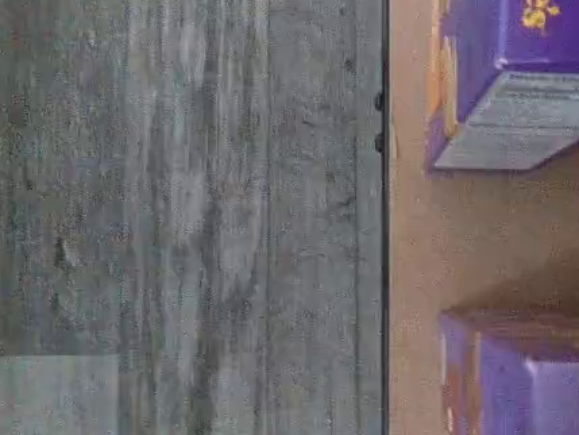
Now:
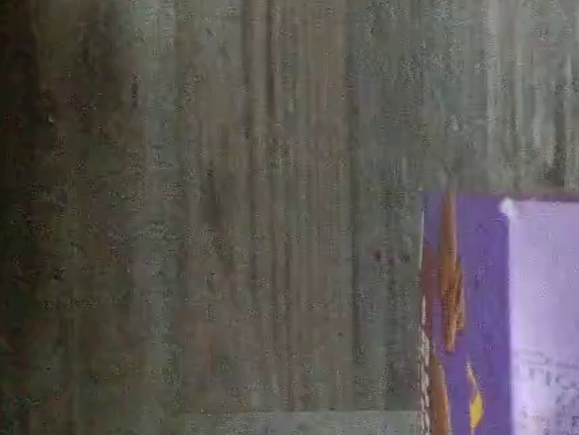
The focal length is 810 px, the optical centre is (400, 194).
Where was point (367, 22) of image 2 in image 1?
out of view
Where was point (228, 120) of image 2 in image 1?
out of view
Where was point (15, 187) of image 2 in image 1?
out of view
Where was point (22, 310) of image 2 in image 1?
out of view
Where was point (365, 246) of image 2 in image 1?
out of view
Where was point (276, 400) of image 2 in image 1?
out of view
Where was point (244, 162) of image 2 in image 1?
out of view
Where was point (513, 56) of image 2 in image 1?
out of view
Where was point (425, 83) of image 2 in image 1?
out of view
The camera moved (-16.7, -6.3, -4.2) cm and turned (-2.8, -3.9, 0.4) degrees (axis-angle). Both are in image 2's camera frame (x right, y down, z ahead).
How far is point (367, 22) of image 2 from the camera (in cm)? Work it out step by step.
Same point in image 1: out of view, so can't triangulate
Estimated depth ~ 48.7 cm
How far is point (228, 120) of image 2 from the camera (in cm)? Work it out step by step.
Same point in image 1: out of view, so can't triangulate
Estimated depth ~ 48.5 cm
